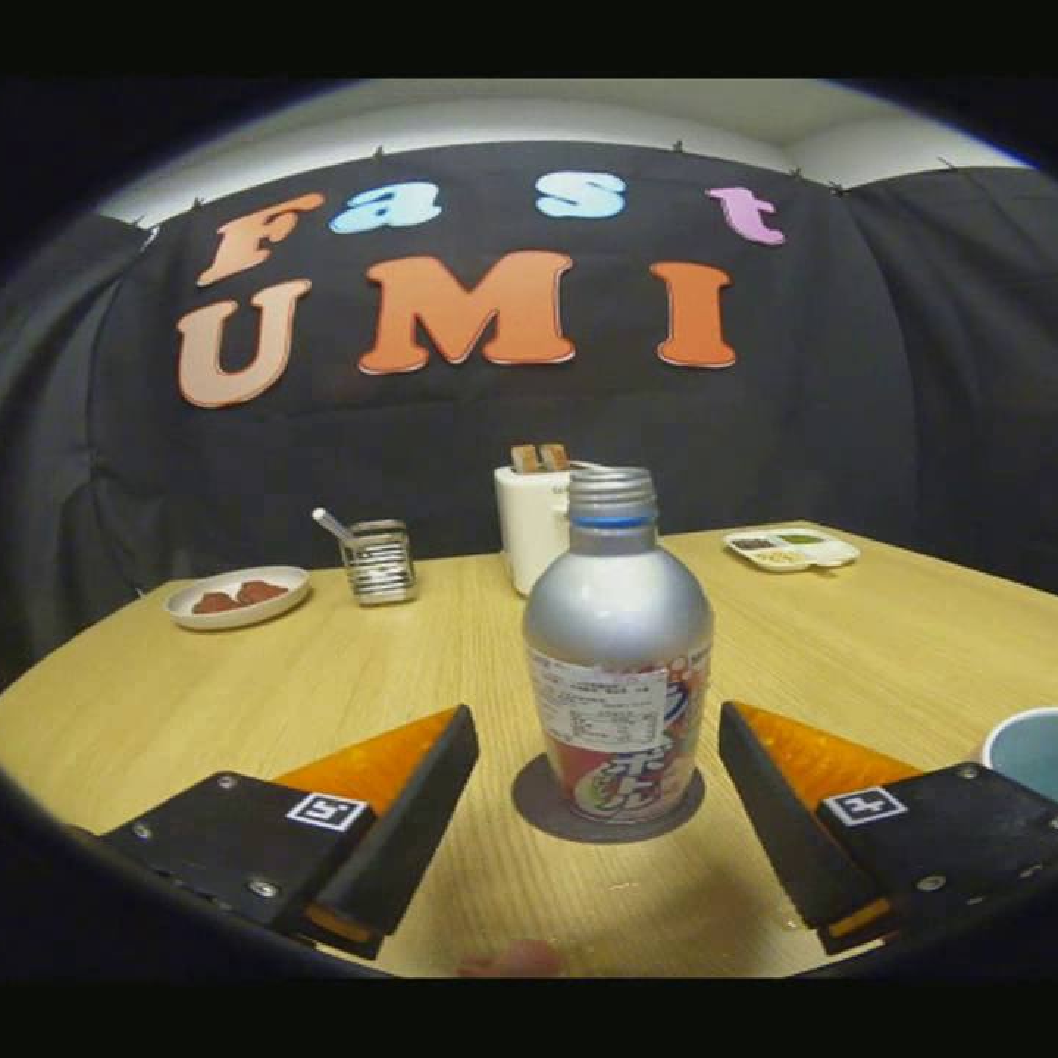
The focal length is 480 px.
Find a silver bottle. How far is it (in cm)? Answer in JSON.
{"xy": [619, 614], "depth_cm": 14.6}
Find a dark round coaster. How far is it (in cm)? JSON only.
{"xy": [547, 813], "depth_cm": 18.9}
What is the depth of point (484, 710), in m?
0.288
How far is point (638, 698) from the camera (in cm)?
15.0
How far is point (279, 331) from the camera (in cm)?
55.2
